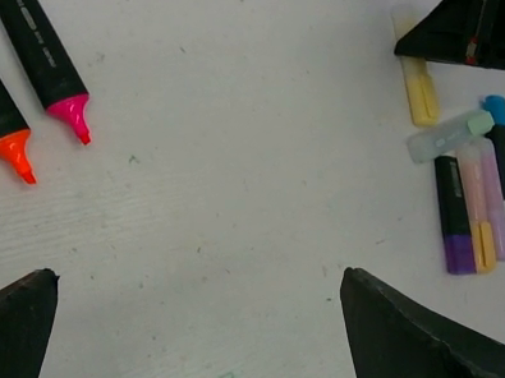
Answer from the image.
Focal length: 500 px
How far away is the purple cap seen at (459, 252) from the hand's fingertips?
A) 0.681 meters B) 0.338 meters
B)
What is the fingertip distance to the yellow cap seen at (482, 230)?
A) 0.367 meters B) 0.626 meters
A)
